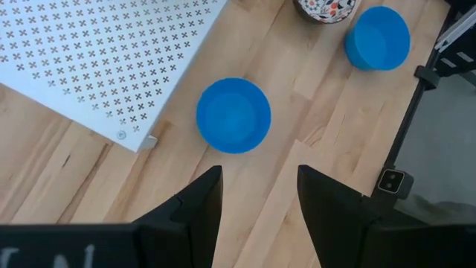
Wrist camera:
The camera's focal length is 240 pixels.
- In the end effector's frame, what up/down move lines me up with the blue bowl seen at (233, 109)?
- 4.4 centimetres down.
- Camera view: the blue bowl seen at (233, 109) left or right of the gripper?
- Left.
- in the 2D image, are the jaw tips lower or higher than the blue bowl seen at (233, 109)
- Lower.
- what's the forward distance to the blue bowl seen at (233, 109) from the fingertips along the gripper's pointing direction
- 31.8 centimetres.
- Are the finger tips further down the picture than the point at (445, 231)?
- No.
